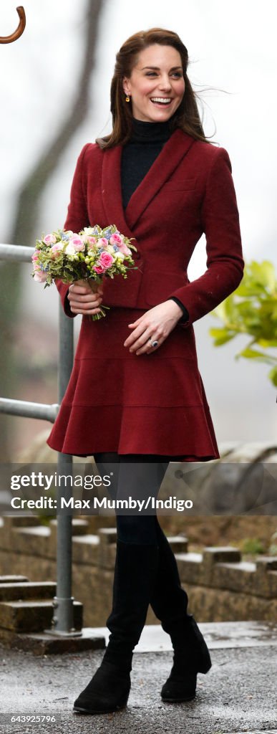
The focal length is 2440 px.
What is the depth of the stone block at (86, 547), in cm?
1037.5
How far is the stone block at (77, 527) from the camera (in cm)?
1027.3
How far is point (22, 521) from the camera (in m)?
11.336
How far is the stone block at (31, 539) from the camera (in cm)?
1109.4
